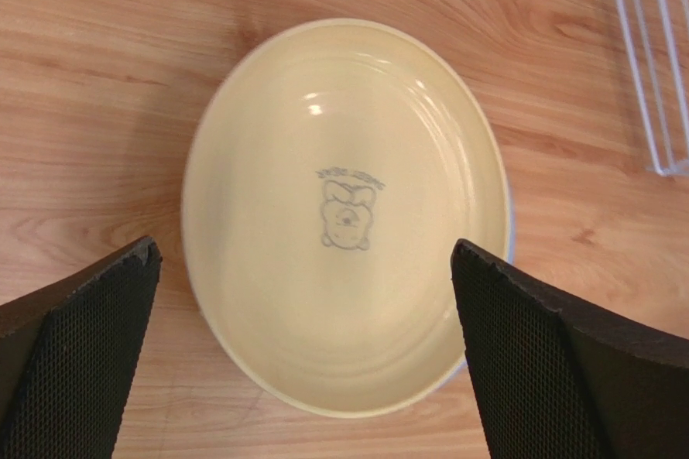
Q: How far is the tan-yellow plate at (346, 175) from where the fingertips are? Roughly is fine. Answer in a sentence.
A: The distance from the fingertips to the tan-yellow plate is 0.14 m.
